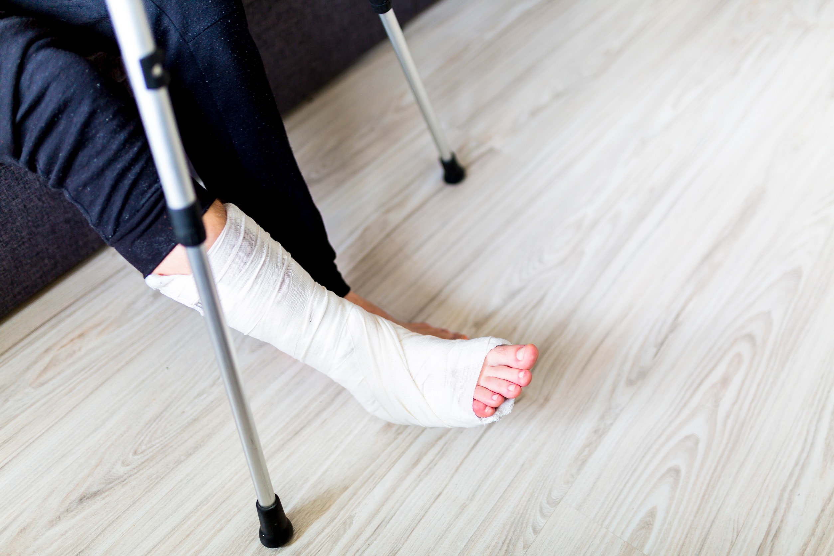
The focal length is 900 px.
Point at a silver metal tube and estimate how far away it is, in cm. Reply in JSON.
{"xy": [230, 375], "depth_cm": 91.3}
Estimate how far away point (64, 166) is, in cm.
96.6
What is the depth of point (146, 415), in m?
1.205
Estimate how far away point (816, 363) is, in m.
1.139
